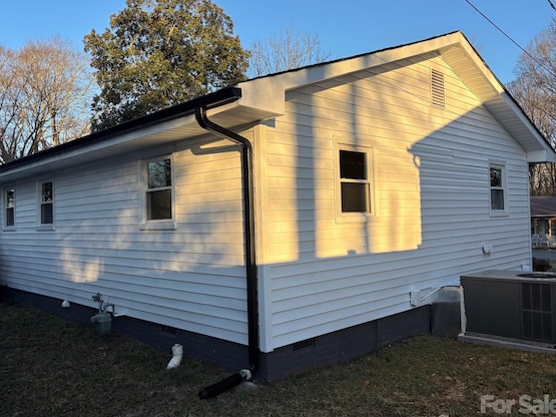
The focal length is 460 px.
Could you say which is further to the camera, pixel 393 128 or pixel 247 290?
pixel 393 128

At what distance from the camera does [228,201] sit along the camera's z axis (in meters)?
5.45

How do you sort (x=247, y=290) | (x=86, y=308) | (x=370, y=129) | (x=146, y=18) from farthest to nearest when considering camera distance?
(x=146, y=18), (x=86, y=308), (x=370, y=129), (x=247, y=290)

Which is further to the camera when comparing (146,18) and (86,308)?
(146,18)

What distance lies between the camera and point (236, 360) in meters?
5.37

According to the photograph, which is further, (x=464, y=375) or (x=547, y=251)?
(x=547, y=251)

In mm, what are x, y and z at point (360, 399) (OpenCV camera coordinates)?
(828, 1927, 4668)

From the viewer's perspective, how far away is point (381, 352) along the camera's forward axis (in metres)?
6.28

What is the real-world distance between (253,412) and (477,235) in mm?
5983

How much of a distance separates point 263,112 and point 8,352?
5.34m

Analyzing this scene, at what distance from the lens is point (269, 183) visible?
202 inches

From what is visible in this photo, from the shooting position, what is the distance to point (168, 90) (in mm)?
22810

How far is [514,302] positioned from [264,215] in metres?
3.88

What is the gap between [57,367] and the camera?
5.95 m

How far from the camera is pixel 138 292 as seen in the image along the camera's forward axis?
6938 mm

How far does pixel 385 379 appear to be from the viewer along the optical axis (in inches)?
207

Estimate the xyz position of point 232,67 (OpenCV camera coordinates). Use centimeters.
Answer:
(-238, -740, 2430)

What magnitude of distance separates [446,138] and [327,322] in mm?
4214

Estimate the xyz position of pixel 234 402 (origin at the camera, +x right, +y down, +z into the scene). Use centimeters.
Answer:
(-43, 194, 460)

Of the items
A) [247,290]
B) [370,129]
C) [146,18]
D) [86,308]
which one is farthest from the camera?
[146,18]

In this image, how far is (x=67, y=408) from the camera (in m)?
4.60

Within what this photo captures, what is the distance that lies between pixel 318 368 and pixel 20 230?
8.25 metres

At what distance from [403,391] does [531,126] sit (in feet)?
22.7
